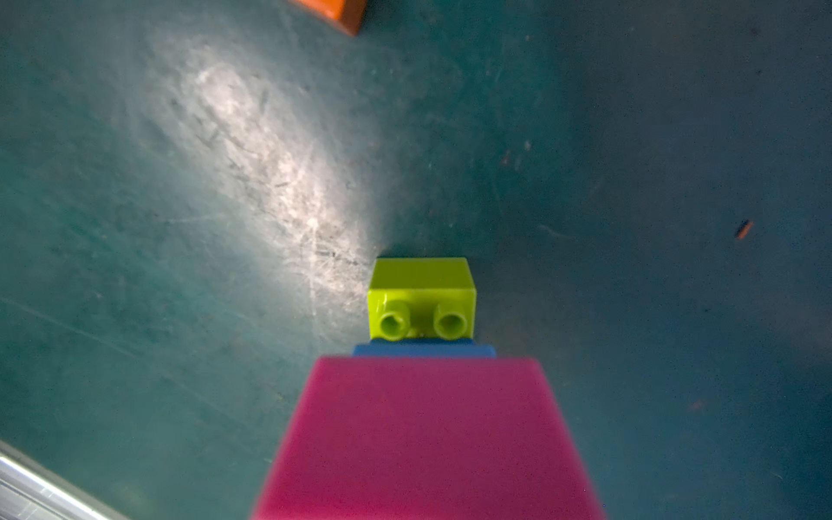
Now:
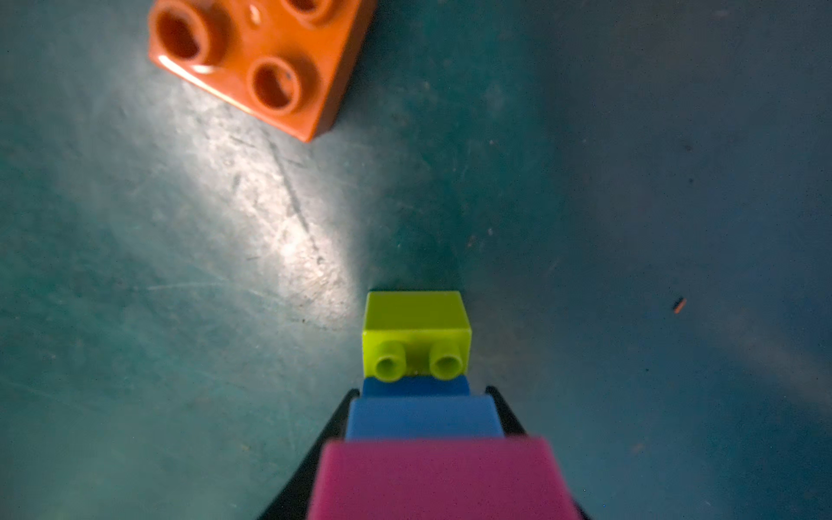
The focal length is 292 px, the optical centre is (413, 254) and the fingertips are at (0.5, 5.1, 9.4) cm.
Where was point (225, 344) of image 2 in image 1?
[257, 281]
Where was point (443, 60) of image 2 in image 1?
out of view
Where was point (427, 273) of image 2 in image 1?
[461, 196]
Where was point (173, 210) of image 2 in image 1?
[204, 133]
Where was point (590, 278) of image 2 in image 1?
[640, 200]
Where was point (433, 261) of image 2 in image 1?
[466, 182]
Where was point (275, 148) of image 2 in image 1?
[303, 54]
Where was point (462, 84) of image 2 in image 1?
out of view
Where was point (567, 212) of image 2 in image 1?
[614, 118]
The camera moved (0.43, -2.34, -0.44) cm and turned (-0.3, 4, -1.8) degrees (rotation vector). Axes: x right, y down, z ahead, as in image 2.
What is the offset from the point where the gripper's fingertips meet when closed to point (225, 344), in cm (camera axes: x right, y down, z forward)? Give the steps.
Same point in image 1: (257, 281)
Lens distortion: small
Without the rotation = (257, 281) rotated by (0.3, -4, 1.8) degrees = (229, 275)
Disparity in y = 275 - 344 = -69 px
Pixels from centre = 275 - 254 = 21 px
Depth = (focal length × move down - pixels from centre × move ahead) / disparity = (292 × (-2.34) - 21 × (-0.44)) / (-69) = (-683.28 - (-9.24)) / (-69) = -674.04 / (-69) = 9.8 cm
Right of the camera ≈ -6.3 cm
Down from the camera ≈ 2.8 cm
Offset = (right, down, depth) - fingertips = (-6.3, 2.8, 9.8) - (0.5, 5.1, 9.4) = (-6.8, -2.3, 0.4) cm
Between the fingers? no
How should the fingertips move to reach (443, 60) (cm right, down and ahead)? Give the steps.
Same point in image 1: out of view, so can't triangulate
Estimated depth ≈ 7.5 cm
Right of the camera ≈ 0.8 cm
Down from the camera ≈ -4.6 cm
Offset = (right, down, depth) - fingertips = (0.8, -4.6, 7.5) - (0.5, 5.1, 9.4) = (0.3, -9.7, -1.9) cm
Between the fingers? no
